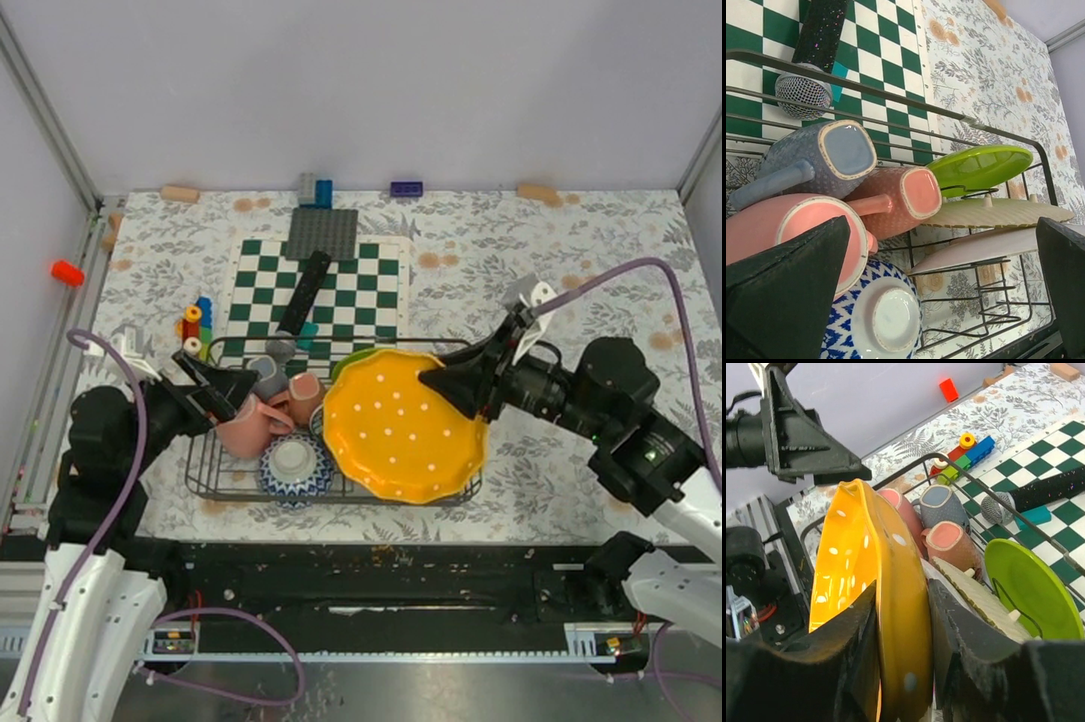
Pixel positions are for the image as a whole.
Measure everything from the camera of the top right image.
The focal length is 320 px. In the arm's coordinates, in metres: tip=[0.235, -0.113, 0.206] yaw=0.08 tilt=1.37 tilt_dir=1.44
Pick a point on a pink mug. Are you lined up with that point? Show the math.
Pink mug: at (767, 231)
Where the gripper would land if lowered straight down: (856, 246)
Gap right in the image ~ -0.050 m
Gap up in the image ~ 0.001 m
Image right, in the arm's axes = (cos(yaw), sin(yaw)) = (cos(0.08), sin(0.08)) = (0.997, 0.080)
Image up, in the arm's axes = (-sin(yaw), cos(yaw)) = (-0.080, 0.997)
Move = gap right * image right + gap up * image up = -0.050 * (0.997, 0.080) + 0.001 * (-0.080, 0.997) = (-0.050, -0.003) m
New position = tip + move = (0.235, -0.113) + (-0.050, -0.003) = (0.185, -0.116) m
Distance to move = sqrt((-0.050)**2 + (-0.003)**2) = 0.050 m
Lined up (within 0.02 m)? 0.050 >= 0.02, so no
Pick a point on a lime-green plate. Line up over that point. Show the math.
Lime-green plate: at (978, 166)
Where the gripper would land if lowered straight down: (856, 246)
Gap right in the image ~ 0.137 m
Gap up in the image ~ 0.106 m
Image right, in the arm's axes = (cos(yaw), sin(yaw)) = (cos(0.08), sin(0.08)) = (0.997, 0.080)
Image up, in the arm's axes = (-sin(yaw), cos(yaw)) = (-0.080, 0.997)
Move = gap right * image right + gap up * image up = 0.137 * (0.997, 0.080) + 0.106 * (-0.080, 0.997) = (0.128, 0.117) m
New position = tip + move = (0.235, -0.113) + (0.128, 0.117) = (0.363, 0.004) m
Distance to move = sqrt(0.128**2 + 0.117**2) = 0.173 m
Lined up to begin with (within 0.02 m)? 0.173 >= 0.02, so no
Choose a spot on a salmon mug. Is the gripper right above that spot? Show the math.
Salmon mug: at (903, 199)
Where the gripper would land if lowered straight down: (856, 246)
Gap right in the image ~ 0.044 m
Gap up in the image ~ 0.046 m
Image right, in the arm's axes = (cos(yaw), sin(yaw)) = (cos(0.08), sin(0.08)) = (0.997, 0.080)
Image up, in the arm's axes = (-sin(yaw), cos(yaw)) = (-0.080, 0.997)
Move = gap right * image right + gap up * image up = 0.044 * (0.997, 0.080) + 0.046 * (-0.080, 0.997) = (0.040, 0.049) m
New position = tip + move = (0.235, -0.113) + (0.040, 0.049) = (0.275, -0.064) m
Distance to move = sqrt(0.040**2 + 0.049**2) = 0.063 m
Lined up (within 0.02 m)? 0.063 >= 0.02, so no
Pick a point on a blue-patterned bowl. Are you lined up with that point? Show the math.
Blue-patterned bowl: at (873, 318)
Where the gripper would land if lowered straight down: (856, 246)
Gap right in the image ~ 0.048 m
Gap up in the image ~ -0.041 m
Image right, in the arm's axes = (cos(yaw), sin(yaw)) = (cos(0.08), sin(0.08)) = (0.997, 0.080)
Image up, in the arm's axes = (-sin(yaw), cos(yaw)) = (-0.080, 0.997)
Move = gap right * image right + gap up * image up = 0.048 * (0.997, 0.080) + (-0.041) * (-0.080, 0.997) = (0.051, -0.037) m
New position = tip + move = (0.235, -0.113) + (0.051, -0.037) = (0.286, -0.150) m
Distance to move = sqrt(0.051**2 + (-0.037)**2) = 0.063 m
Lined up (within 0.02 m)? 0.063 >= 0.02, so no
